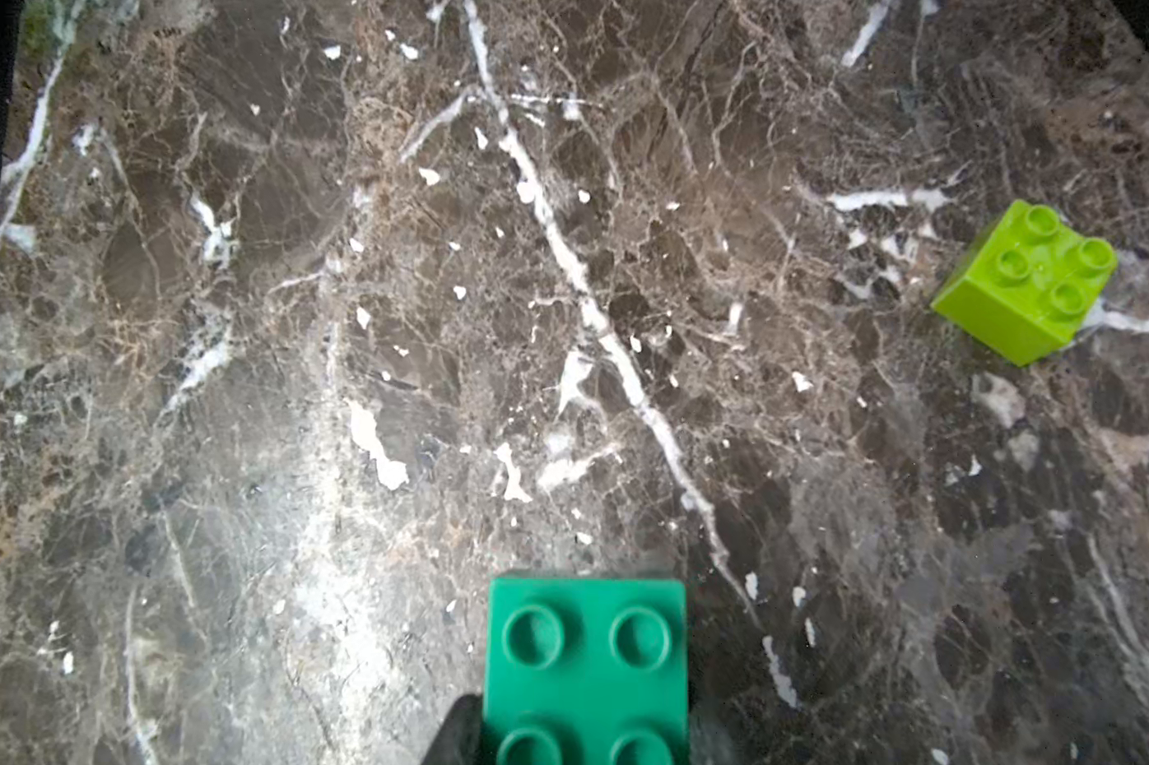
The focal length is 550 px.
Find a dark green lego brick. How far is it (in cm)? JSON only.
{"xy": [588, 659], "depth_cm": 8.4}
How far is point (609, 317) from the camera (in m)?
0.183
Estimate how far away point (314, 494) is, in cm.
17.3
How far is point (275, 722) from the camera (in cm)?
15.7
